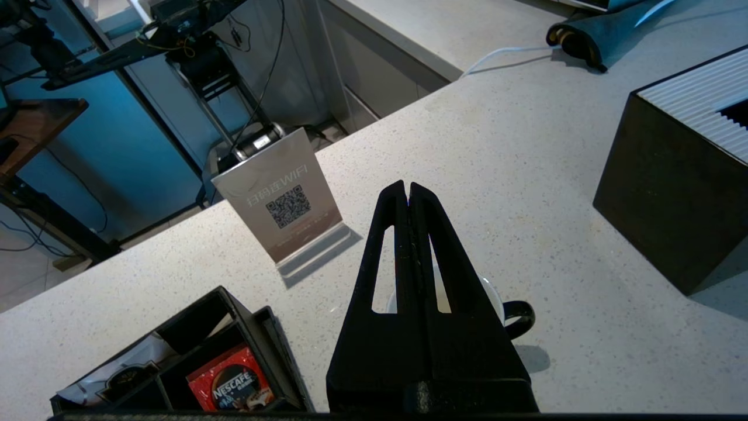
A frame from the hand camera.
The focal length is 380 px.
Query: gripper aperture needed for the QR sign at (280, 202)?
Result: 4.4 cm
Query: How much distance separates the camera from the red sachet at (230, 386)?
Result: 34.1 cm
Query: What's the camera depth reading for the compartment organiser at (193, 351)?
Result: 33.1 cm
